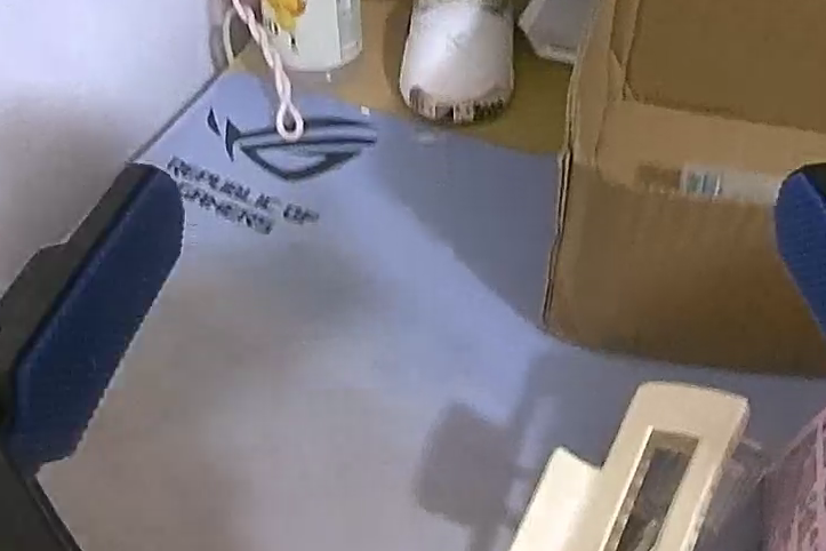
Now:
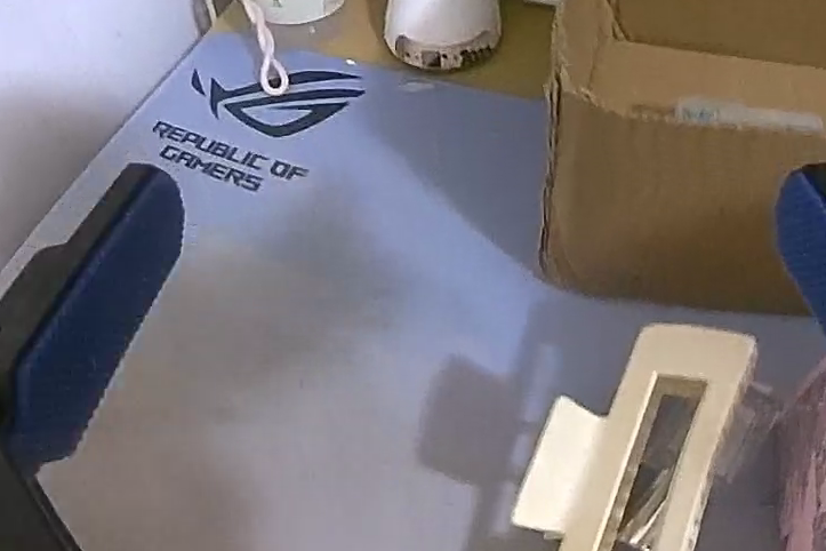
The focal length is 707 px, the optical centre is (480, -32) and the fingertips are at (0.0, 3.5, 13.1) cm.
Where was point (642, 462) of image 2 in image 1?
[633, 511]
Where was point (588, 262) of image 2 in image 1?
[591, 318]
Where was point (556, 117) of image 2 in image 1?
[567, 184]
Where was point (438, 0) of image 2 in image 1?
[453, 53]
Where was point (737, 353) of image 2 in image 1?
[729, 411]
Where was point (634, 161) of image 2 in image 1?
[639, 225]
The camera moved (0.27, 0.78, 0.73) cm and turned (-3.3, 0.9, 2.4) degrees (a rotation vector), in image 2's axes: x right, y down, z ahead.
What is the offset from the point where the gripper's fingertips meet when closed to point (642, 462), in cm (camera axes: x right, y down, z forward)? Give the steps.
Match in image 1: (633, 511)
Lens distortion: too large to triangulate
Depth ≈ 17.2 cm
Right of the camera ≈ 4.9 cm
Down from the camera ≈ 15.0 cm
Offset = (right, down, depth) − fingertips = (4.9, 15.0, 17.2) − (0.0, 3.5, 13.1) = (4.9, 11.5, 4.1) cm
Between the fingers? no
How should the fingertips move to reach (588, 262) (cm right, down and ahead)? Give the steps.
Match in image 1: (591, 318)
Lens distortion: too large to triangulate
Depth ≈ 23.1 cm
Right of the camera ≈ 3.8 cm
Down from the camera ≈ 10.3 cm
Offset = (right, down, depth) − fingertips = (3.8, 10.3, 23.1) − (0.0, 3.5, 13.1) = (3.8, 6.8, 10.0) cm
Between the fingers? no
